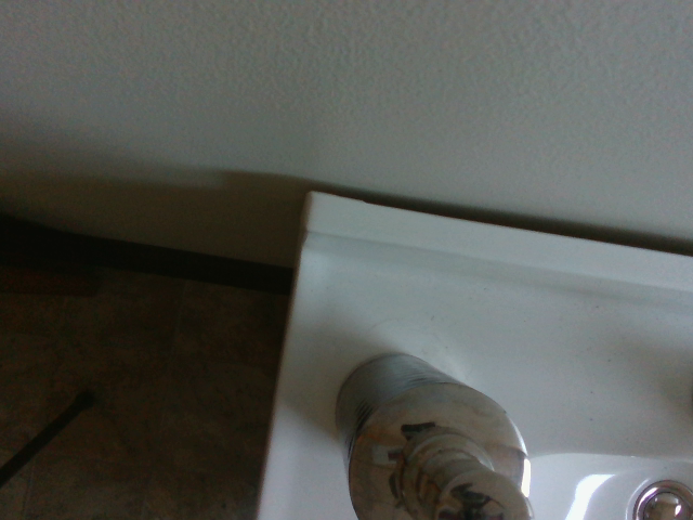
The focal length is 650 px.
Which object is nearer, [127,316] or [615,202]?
[615,202]

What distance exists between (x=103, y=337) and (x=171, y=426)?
19.0 cm

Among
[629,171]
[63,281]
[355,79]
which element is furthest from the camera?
[63,281]

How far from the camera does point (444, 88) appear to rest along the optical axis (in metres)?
0.19

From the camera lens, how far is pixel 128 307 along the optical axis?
1.13 meters

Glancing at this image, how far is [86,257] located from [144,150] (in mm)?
856

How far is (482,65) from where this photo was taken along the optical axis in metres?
0.17

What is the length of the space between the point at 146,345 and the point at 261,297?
21.0 centimetres

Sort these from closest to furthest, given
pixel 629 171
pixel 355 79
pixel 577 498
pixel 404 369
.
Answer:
pixel 355 79 < pixel 629 171 < pixel 404 369 < pixel 577 498

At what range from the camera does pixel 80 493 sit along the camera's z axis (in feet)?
3.65

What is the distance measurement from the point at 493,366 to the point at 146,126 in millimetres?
220

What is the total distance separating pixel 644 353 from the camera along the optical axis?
1.214 feet

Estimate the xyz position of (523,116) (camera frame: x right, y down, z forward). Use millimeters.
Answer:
(53, -41, 198)

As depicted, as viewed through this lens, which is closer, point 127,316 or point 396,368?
point 396,368

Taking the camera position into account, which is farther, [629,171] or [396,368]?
[396,368]

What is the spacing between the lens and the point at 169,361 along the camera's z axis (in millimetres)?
1127

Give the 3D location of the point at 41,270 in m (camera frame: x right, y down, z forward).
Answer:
(-0.415, 0.022, 0.897)

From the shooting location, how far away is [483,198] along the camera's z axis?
30.8 cm

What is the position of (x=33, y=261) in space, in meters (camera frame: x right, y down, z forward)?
(-0.428, 0.011, 0.902)

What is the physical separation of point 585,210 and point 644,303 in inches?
3.80

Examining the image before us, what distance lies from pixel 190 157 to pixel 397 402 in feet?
0.56

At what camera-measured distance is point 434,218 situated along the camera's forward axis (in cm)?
30.7

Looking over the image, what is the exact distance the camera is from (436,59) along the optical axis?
0.560 ft
